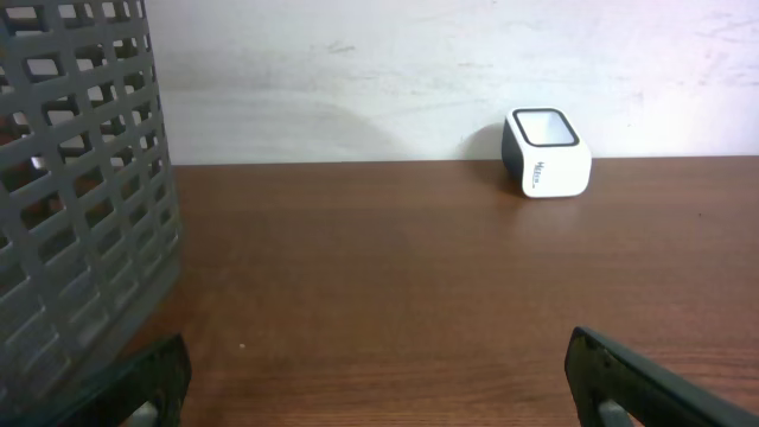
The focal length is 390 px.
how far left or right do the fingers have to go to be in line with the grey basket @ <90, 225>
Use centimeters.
Best guess: 19.0 cm to the left.
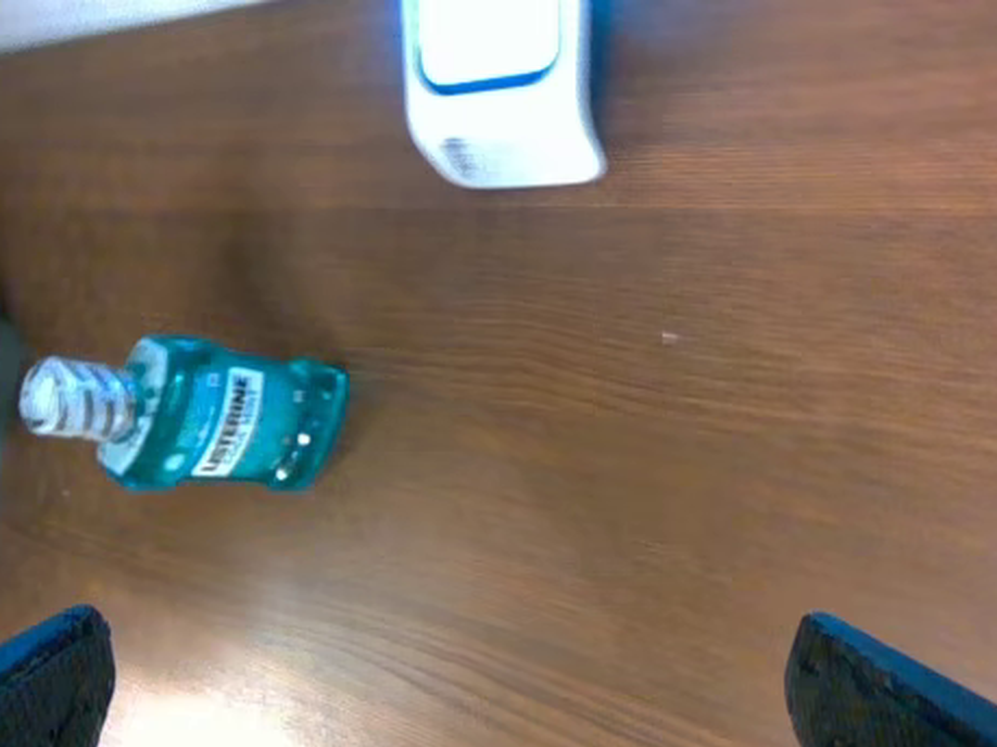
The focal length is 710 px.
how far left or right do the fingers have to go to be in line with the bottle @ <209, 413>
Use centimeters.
Best guess: 11.3 cm to the left.
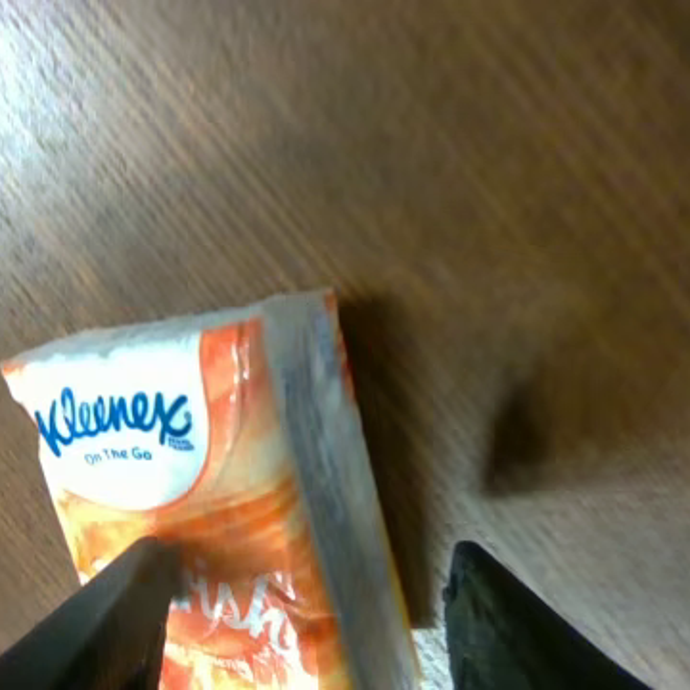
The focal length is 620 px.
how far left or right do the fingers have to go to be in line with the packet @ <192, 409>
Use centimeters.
Best guess: 1.4 cm to the left.
